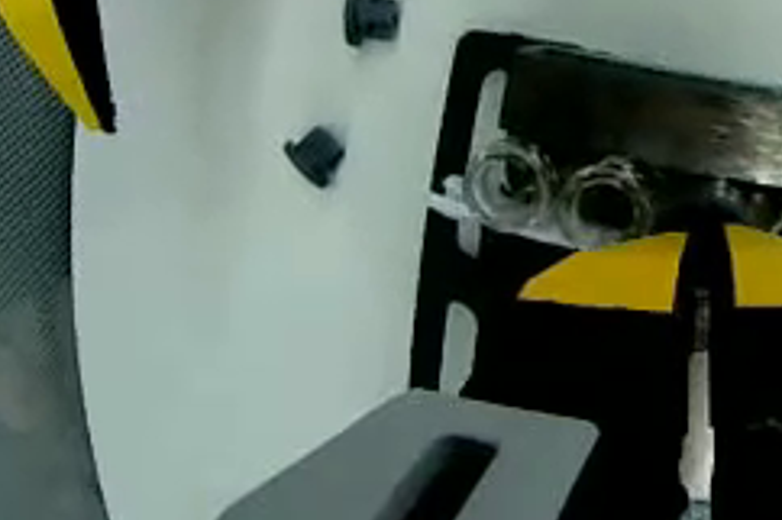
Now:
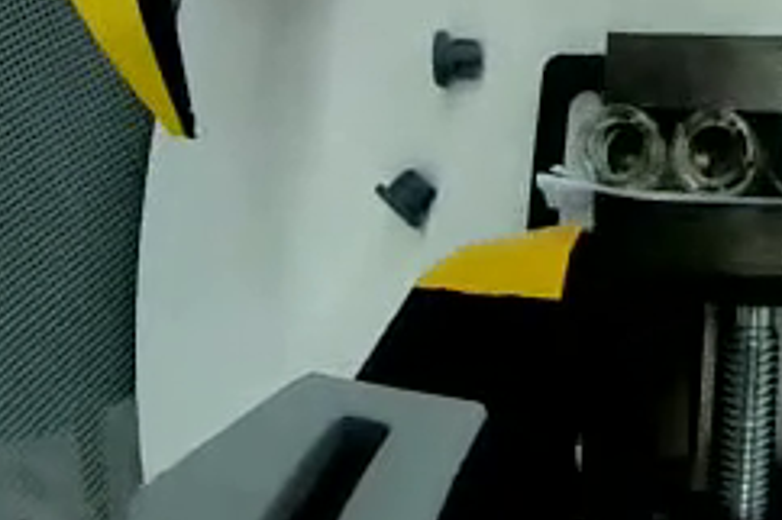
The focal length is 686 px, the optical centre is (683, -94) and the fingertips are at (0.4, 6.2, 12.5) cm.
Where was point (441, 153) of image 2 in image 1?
[350, 115]
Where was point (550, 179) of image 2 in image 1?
[441, 199]
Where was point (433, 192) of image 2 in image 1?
[341, 154]
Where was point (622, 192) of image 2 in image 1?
[506, 228]
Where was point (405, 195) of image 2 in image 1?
[313, 154]
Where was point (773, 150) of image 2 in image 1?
[669, 209]
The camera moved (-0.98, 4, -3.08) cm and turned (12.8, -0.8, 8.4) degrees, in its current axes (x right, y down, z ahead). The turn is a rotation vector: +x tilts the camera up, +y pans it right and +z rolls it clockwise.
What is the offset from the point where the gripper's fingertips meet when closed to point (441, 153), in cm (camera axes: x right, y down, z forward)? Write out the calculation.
Match in image 1: (350, 115)
Lens distortion: significant, but it mostly cancels in the depth
With the camera's turn undone = (350, 115) rotated by (-12.8, 0.8, -8.4) degrees = (375, 349)
Disparity in y = 349 - 153 = 196 px
Pixels from centre = 349 - (-94) = 443 px
Depth = (focal length * move down - pixels from centre * move ahead) / disparity = (686 * 4 - 443 * (-3.08)) / 196 = (2744 - (-1364.44)) / 196 = 4108.44 / 196 = 21.0 cm
Right of the camera ~ -8.1 cm
Down from the camera ~ 8.3 cm
Offset = (right, down, depth) - fingertips = (-8.1, 8.3, 21.0) - (0.4, 6.2, 12.5) = (-8.5, 2.1, 8.5) cm
Would closing now pinch that exact spot? no
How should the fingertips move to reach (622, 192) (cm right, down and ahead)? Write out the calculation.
Match in image 1: (506, 228)
Lens distortion: too large to triangulate
Depth ~ 15.1 cm
Right of the camera ~ -1.5 cm
Down from the camera ~ 6.7 cm
Offset = (right, down, depth) - fingertips = (-1.5, 6.7, 15.1) - (0.4, 6.2, 12.5) = (-1.9, 0.5, 2.6) cm
Would closing now pinch that exact spot? no
